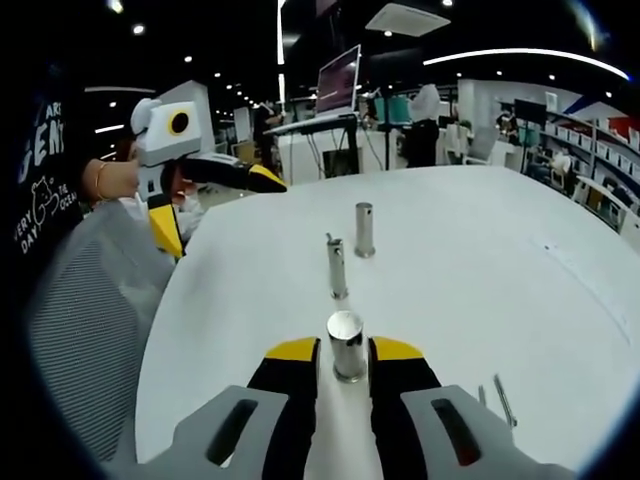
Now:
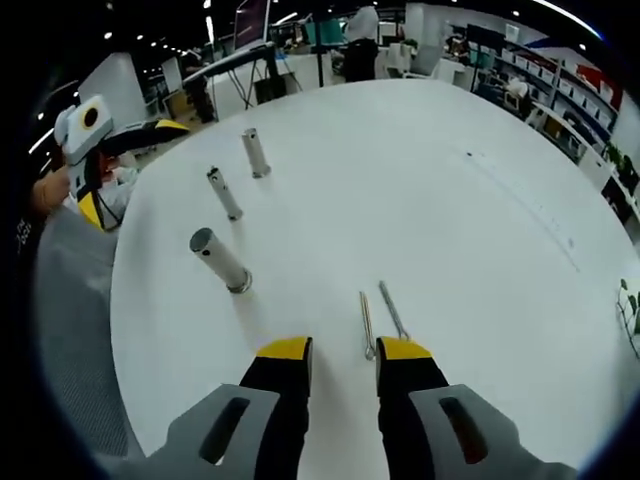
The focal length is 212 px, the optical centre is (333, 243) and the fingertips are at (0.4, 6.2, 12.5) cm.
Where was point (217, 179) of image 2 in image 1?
[340, 252]
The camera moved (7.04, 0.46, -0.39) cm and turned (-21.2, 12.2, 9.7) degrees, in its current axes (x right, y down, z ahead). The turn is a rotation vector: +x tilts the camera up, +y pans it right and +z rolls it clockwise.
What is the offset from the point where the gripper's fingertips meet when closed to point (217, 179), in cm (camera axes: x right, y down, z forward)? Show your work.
In image 1: (340, 252)
Lens distortion: too large to triangulate
Depth: about 16.8 cm
Right of the camera: about -10.7 cm
Down from the camera: about -6.0 cm
From the fingertips = (right, down, depth) - fingertips = (-10.7, -6.0, 16.8) - (0.4, 6.2, 12.5) = (-11.1, -12.2, 4.3) cm
Between the fingers? no
